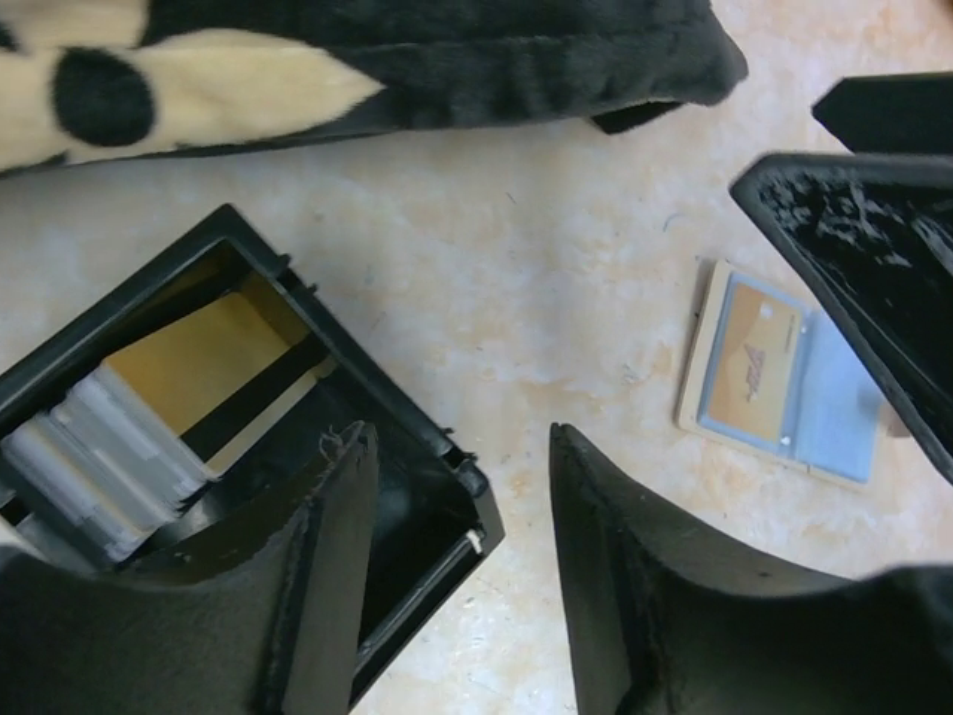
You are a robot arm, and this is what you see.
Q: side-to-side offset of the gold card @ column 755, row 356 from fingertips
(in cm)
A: 17.7 cm to the right.
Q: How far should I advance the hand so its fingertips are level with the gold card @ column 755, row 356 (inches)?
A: 6.7 in.
